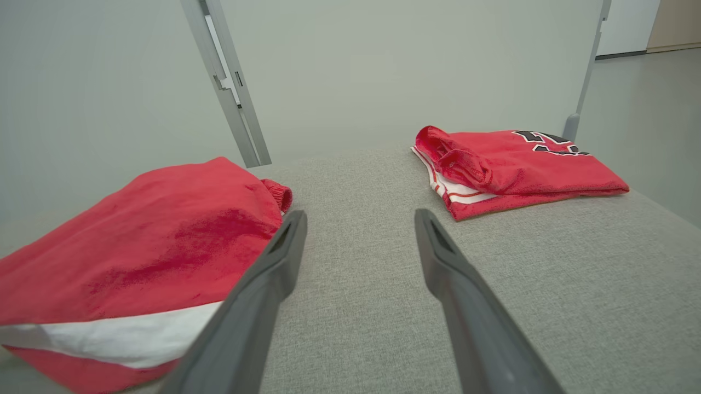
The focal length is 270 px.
Please report the distance between the lens and the point at x=498, y=68.
approximately 72.9 cm
Please report the distance between the lens and the point at x=131, y=30.
approximately 59.8 cm
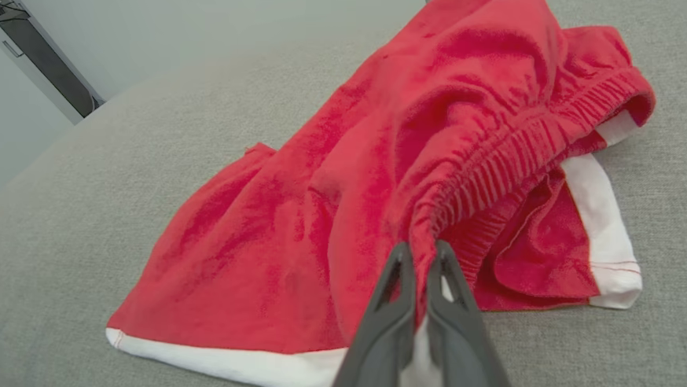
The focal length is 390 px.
Please report the distance between the lens and the point at x=368, y=376.
approximately 6.4 cm
Please report the distance between the lens and the point at x=123, y=190.
approximately 35.7 cm
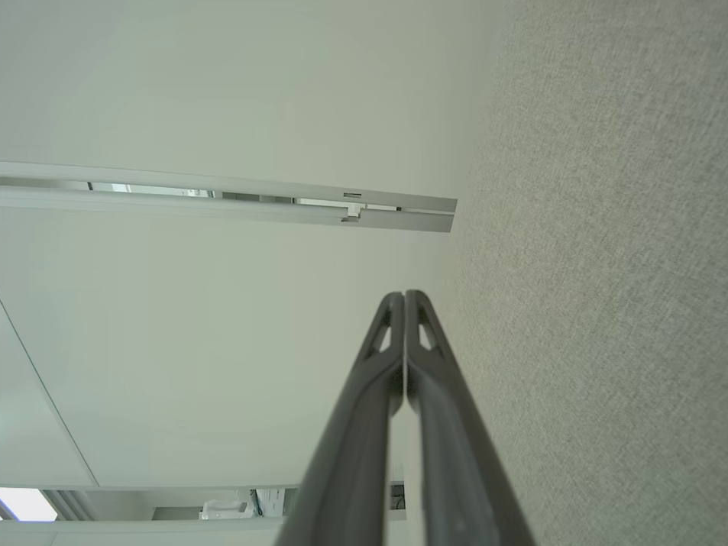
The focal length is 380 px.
Please report the distance between the lens and the point at x=524, y=337.
approximately 24.9 cm
Please report the distance between the lens and the point at x=166, y=84.
approximately 65.0 cm
